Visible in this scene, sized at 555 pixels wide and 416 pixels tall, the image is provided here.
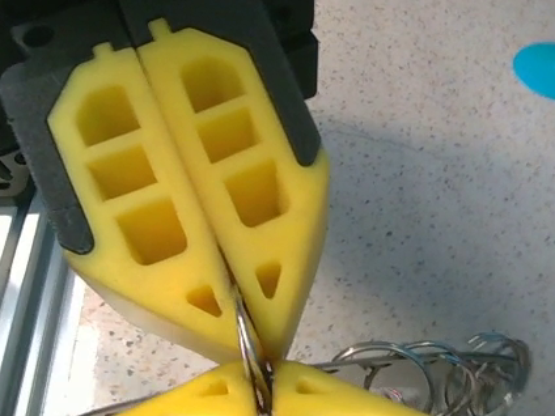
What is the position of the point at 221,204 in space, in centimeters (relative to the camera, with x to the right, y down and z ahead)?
(-1.0, -0.1, 9.2)

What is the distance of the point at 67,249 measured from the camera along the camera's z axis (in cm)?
8.8

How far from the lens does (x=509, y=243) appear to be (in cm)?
32.7

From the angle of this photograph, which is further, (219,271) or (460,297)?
(460,297)

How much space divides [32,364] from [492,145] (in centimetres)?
33.6

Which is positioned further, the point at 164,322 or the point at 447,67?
the point at 447,67

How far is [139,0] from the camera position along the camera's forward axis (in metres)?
0.098

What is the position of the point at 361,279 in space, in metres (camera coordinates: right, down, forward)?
(0.051, 0.043, 0.312)

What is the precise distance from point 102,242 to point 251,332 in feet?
0.099

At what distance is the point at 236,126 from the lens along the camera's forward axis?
9.7cm

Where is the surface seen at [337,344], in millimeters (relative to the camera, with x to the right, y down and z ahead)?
(33, 76, 288)

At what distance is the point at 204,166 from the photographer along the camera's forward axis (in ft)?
0.304

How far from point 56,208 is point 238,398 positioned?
45mm

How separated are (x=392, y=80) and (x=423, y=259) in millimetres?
168

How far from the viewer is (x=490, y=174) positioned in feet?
1.182

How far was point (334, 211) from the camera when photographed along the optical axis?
342mm

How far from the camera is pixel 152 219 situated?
9.3cm

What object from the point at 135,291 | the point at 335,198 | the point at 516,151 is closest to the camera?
the point at 135,291

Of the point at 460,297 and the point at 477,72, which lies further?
the point at 477,72

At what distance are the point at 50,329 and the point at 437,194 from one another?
26.0 cm

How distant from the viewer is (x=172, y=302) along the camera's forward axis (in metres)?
0.088

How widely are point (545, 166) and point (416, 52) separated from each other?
14.6cm

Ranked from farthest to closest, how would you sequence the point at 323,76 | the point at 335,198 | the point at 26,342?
the point at 323,76 > the point at 335,198 > the point at 26,342
